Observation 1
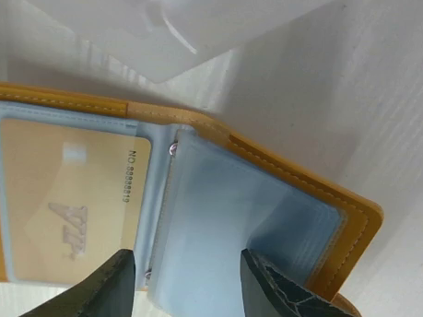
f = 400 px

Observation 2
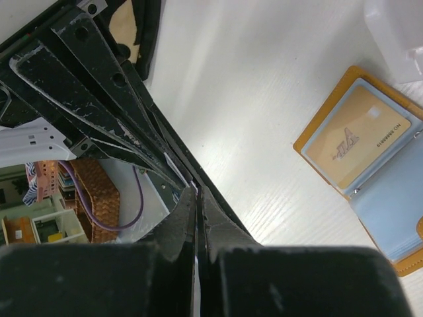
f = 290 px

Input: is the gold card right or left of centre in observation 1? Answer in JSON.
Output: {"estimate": "left"}
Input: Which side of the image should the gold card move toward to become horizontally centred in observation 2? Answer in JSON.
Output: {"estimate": "left"}
